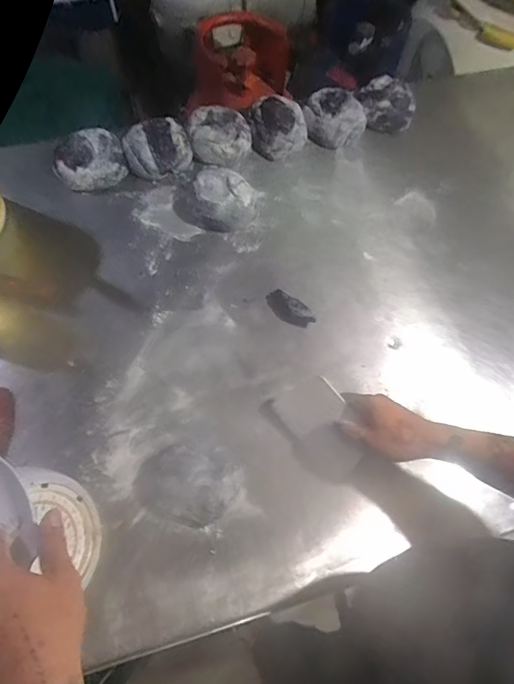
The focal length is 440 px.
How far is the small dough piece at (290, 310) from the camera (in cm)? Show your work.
Edge pixels: (267, 295), (314, 323)
Physical span ≈ 8.6 cm
Span in the image = sqrt((314 - 267)^2 + (323 - 295)^2) = 55 px
Distance from the camera = focal length * physical span / span in the image = 440 * 8.6 / 55 = 68.8 cm
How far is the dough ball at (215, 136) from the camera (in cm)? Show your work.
Edge pixels: (187, 134), (251, 134)
Physical span ≈ 11.9 cm
Span in the image = 251 - 187 = 64 px
Distance from the camera = focal length * physical span / span in the image = 440 * 11.9 / 64 = 81.8 cm
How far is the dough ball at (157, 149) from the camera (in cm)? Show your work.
Edge pixels: (126, 161), (188, 138)
Physical span ≈ 12.2 cm
Span in the image = sqrt((188 - 126)^2 + (161 - 138)^2) = 66 px
Distance from the camera = focal length * physical span / span in the image = 440 * 12.2 / 66 = 81.3 cm
